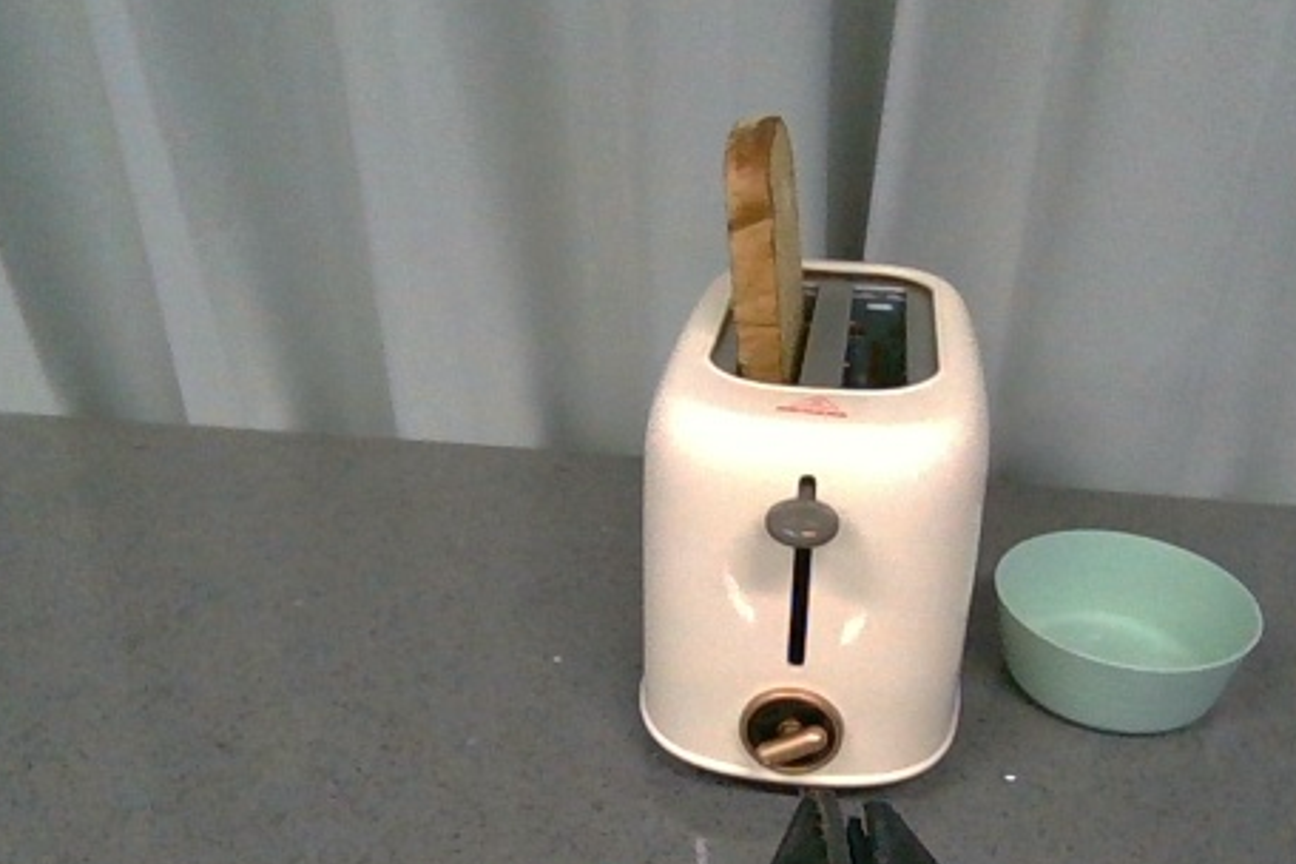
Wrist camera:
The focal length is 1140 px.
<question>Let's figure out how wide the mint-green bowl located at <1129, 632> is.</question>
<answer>11.4 cm</answer>
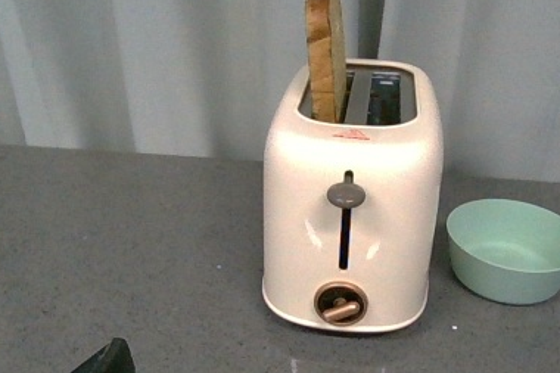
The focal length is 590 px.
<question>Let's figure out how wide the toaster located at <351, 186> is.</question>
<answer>12.0 cm</answer>
